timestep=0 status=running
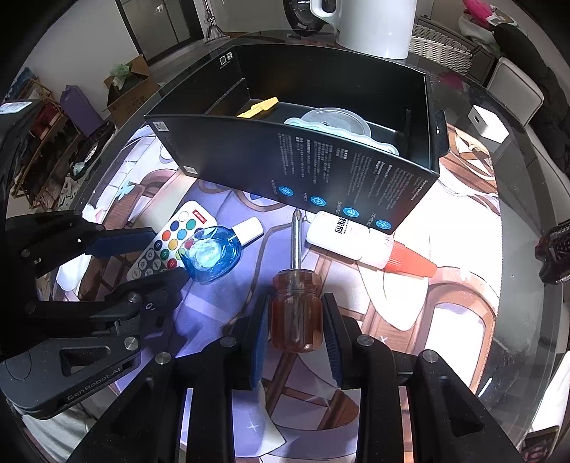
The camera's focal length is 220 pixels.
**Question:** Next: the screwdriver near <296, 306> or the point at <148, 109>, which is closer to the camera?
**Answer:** The screwdriver near <296, 306>

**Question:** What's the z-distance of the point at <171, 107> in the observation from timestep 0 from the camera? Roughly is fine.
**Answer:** 12 cm

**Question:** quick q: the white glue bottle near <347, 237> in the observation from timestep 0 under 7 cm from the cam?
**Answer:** No

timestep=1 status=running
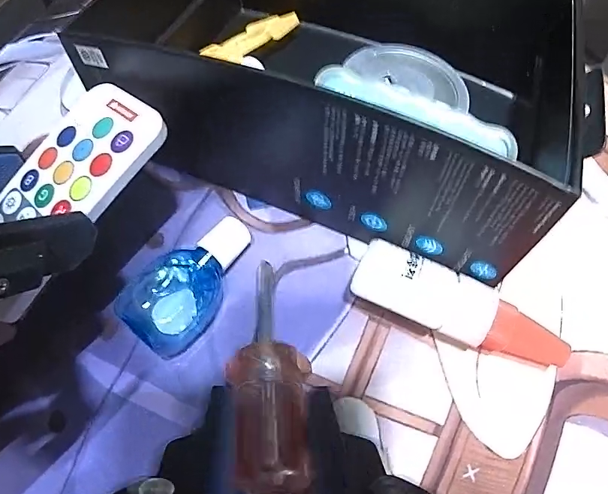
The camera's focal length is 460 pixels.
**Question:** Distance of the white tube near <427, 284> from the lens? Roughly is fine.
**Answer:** 15 cm

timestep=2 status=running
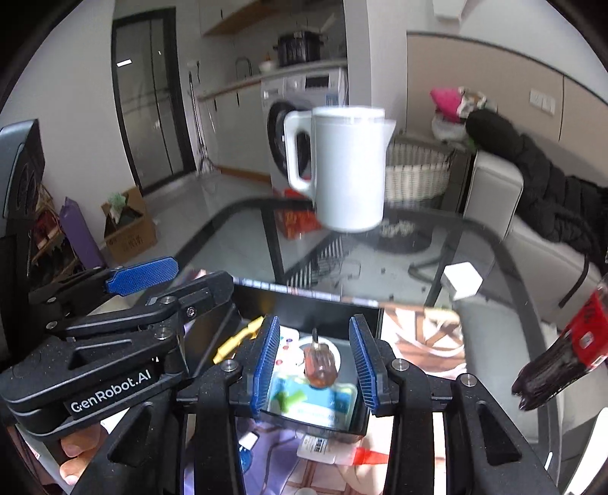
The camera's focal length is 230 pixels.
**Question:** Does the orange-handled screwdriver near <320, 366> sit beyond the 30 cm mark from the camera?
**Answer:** No

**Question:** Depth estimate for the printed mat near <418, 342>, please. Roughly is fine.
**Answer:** 25 cm

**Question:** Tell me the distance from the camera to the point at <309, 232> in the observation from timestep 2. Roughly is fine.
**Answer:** 45 cm

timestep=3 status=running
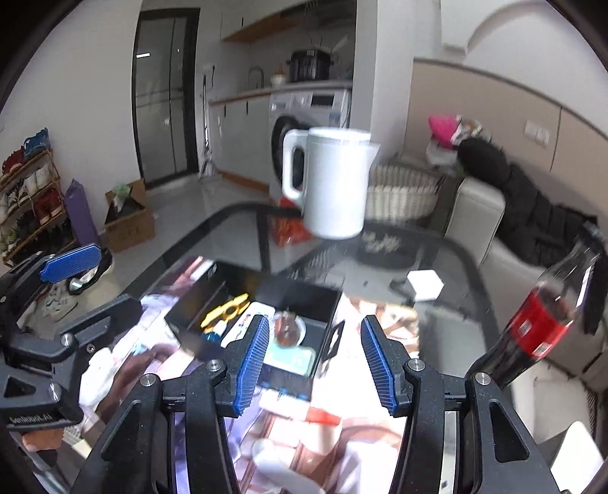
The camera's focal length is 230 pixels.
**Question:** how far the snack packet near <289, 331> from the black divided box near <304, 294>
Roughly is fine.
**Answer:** 6 cm

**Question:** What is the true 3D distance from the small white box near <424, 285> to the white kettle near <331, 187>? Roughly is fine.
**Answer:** 26 cm

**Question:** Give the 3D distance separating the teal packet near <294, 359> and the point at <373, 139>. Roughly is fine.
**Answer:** 119 cm

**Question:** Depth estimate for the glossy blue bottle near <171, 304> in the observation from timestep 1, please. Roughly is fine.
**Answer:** 15 cm

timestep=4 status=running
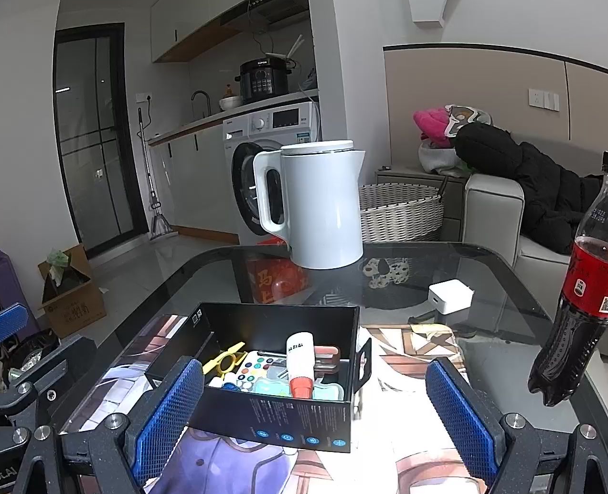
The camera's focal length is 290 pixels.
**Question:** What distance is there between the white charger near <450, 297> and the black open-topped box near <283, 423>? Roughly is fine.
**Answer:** 28 cm

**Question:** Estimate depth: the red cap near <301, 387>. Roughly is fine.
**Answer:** 21 cm

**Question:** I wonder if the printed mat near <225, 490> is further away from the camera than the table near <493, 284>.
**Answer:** No

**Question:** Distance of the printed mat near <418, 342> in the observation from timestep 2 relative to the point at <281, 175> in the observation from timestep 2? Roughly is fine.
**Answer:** 138 cm

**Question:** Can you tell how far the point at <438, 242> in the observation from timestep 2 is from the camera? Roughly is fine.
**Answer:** 40 cm

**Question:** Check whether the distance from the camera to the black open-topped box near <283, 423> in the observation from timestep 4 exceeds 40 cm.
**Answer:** No

